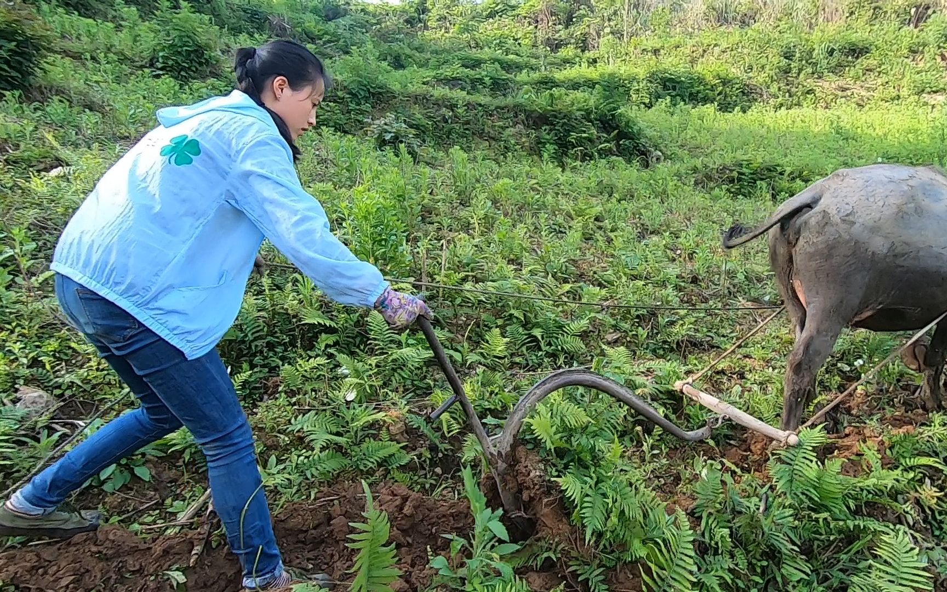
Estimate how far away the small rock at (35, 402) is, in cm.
296.9
